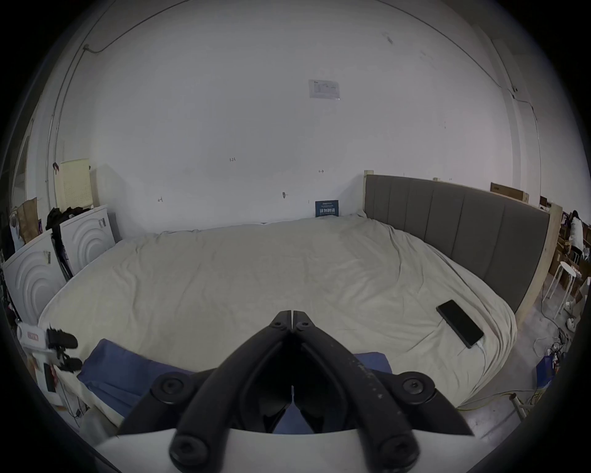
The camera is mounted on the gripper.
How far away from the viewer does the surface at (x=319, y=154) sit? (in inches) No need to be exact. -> Approximately 44 inches
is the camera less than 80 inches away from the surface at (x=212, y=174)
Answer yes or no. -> Yes
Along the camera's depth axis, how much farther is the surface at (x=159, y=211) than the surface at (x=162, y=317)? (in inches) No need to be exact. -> Approximately 29 inches
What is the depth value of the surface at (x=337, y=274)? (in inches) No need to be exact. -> Approximately 21 inches
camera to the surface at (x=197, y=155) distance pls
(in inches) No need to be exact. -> Approximately 40 inches
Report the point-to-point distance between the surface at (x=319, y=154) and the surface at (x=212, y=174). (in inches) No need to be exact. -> Approximately 30 inches
